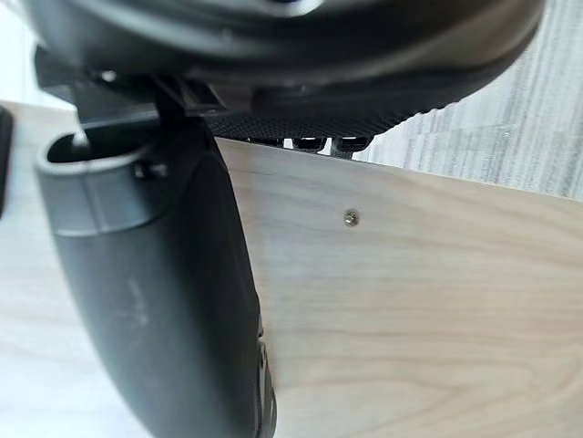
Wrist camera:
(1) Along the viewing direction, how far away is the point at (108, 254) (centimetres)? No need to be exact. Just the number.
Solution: 4
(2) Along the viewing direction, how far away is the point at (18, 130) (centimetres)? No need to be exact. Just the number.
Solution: 8
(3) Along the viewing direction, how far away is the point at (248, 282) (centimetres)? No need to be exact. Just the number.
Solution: 7
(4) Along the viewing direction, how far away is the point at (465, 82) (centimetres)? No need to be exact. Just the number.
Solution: 5
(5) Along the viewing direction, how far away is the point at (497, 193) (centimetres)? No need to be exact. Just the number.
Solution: 14
